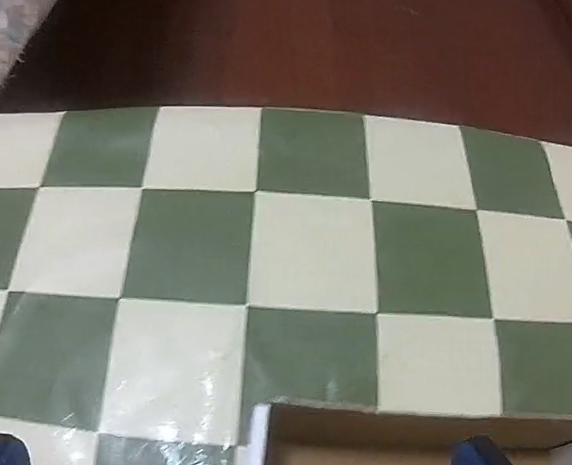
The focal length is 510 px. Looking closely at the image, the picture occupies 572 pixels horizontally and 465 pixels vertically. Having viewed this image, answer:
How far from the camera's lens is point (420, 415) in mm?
197

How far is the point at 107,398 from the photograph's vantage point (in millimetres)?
259

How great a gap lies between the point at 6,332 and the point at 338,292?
204 mm

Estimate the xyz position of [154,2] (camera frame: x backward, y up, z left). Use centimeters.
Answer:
(-119.9, 60.4, 32.3)

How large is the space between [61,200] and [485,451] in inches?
12.14

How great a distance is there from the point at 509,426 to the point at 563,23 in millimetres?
1531

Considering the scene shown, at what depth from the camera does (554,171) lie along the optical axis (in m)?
0.368

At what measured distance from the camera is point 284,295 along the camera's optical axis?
11.74 inches

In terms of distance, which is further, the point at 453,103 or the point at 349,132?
the point at 453,103

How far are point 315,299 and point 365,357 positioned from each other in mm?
45

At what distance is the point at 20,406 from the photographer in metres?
0.251

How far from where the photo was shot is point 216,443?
0.251 m

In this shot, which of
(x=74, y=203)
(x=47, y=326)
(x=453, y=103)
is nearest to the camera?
(x=47, y=326)

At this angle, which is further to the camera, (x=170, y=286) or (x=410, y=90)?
(x=410, y=90)

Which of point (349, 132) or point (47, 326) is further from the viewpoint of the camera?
point (349, 132)

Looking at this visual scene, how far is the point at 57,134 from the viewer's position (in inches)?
14.03

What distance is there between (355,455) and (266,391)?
6.0 cm

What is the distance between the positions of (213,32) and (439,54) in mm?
536

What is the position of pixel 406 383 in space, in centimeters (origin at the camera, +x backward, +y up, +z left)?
(-27.4, -8.4, -6.9)

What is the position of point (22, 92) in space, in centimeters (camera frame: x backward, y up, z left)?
(-100.6, 32.7, 57.6)

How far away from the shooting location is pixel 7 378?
0.258m

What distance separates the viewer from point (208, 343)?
0.280m

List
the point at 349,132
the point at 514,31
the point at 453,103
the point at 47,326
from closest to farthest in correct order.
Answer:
the point at 47,326 → the point at 349,132 → the point at 453,103 → the point at 514,31
